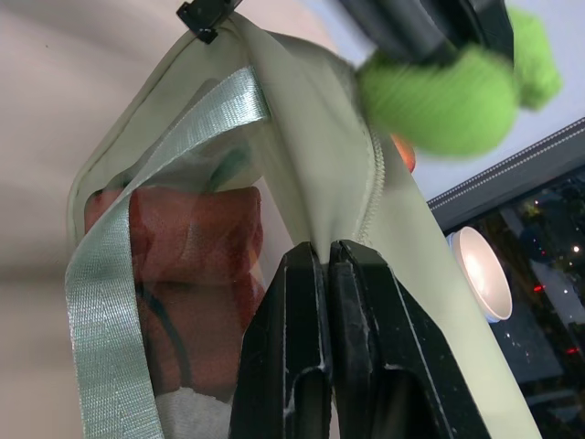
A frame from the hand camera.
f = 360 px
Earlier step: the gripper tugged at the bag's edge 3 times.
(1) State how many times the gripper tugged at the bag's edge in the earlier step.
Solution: 3 times
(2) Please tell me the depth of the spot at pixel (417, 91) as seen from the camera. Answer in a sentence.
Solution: Along the camera's viewing axis, the spot at pixel (417, 91) is 10.9 centimetres out.
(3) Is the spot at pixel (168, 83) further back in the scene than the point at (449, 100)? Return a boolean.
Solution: True
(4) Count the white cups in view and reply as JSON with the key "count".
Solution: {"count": 1}
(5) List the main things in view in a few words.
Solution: Pale green bag, black gripper, folded reddish-brown cloth, bright green fuzzy item, white cup
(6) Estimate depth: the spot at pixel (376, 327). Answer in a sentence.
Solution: The spot at pixel (376, 327) appears at a camera distance of 6.3 centimetres.
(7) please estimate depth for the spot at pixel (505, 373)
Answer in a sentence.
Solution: From where the picture was taken, the spot at pixel (505, 373) is about 12.3 centimetres away.
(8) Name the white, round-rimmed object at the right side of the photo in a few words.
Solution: A cup
